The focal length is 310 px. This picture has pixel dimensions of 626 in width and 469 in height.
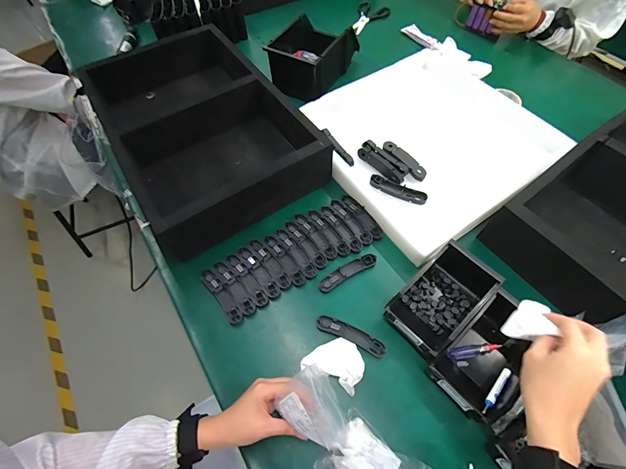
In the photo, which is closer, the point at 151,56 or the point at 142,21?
the point at 151,56

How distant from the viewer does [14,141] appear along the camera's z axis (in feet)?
3.515

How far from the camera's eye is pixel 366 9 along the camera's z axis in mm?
1088

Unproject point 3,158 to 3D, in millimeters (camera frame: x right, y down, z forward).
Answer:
(-1029, -252, 1038)

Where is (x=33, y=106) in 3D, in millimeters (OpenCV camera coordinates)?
(-906, -415, 1013)

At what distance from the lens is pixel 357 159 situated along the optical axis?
69.6 cm

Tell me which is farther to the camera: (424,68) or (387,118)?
(424,68)

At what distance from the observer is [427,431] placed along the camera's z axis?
46.7 centimetres

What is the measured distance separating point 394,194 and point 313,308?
0.968 feet

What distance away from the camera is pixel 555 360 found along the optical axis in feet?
1.127

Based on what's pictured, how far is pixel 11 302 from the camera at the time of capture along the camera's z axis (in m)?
1.367

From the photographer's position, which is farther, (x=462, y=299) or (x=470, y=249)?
(x=470, y=249)

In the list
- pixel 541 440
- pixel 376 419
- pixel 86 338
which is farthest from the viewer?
pixel 86 338

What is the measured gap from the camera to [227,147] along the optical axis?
760 millimetres

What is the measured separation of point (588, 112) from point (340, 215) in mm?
992

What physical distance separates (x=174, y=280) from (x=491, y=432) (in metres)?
0.583

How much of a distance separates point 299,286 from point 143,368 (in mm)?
1401

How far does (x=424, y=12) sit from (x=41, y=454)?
1.432 metres

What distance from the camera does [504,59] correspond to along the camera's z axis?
41.07 inches

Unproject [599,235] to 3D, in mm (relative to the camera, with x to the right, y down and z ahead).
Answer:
(566, 1, 616)

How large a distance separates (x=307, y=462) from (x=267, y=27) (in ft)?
3.955

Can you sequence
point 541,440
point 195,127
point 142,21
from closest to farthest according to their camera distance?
point 541,440
point 195,127
point 142,21

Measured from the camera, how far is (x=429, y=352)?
19.16 inches
